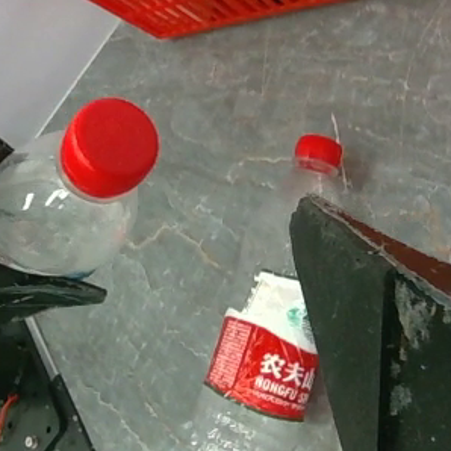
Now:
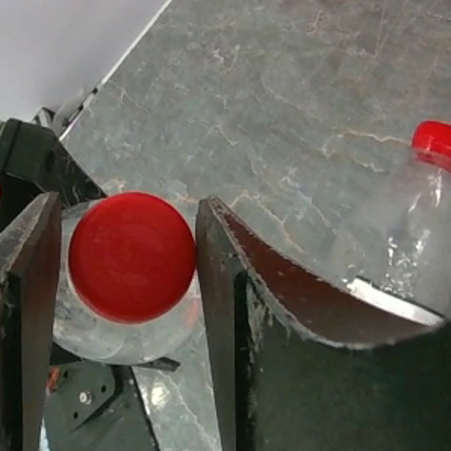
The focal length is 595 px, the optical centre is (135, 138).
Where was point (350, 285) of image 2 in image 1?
[257, 278]
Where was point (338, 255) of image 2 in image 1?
[245, 256]
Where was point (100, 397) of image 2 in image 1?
[46, 439]
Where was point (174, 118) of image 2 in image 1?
hidden
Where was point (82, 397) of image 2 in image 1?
[28, 442]
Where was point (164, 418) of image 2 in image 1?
[108, 445]
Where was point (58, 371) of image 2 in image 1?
[1, 423]
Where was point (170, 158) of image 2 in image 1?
hidden
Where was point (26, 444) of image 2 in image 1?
on the gripper
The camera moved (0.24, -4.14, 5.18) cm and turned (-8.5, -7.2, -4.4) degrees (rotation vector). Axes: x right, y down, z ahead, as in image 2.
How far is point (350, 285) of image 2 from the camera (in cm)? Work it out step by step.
Same point in image 1: (257, 278)
Lens distortion: small
With the camera's turn undone = (257, 278) rotated by (8.5, 7.2, 4.4) degrees = (325, 202)
Disparity in y = 202 - 285 = -83 px
Pixels from centre = 202 - 138 = 64 px
Depth = (focal length * move down - pixels from centre * move ahead) / disparity = (595 * (-4.14) - 64 * 5.18) / (-83) = (-2463.3 - 331.52) / (-83) = -2794.82 / (-83) = 33.7 cm
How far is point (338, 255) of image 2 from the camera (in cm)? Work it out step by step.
Same point in image 1: (245, 256)
Lens distortion: small
With the camera's turn undone = (245, 256) rotated by (8.5, 7.2, 4.4) degrees = (315, 179)
Disparity in y = 179 - 255 = -76 px
Pixels from centre = 179 - 138 = 41 px
Depth = (focal length * move down - pixels from centre * move ahead) / disparity = (595 * (-4.14) - 41 * 5.18) / (-76) = (-2463.3 - 212.38) / (-76) = -2675.68 / (-76) = 35.2 cm
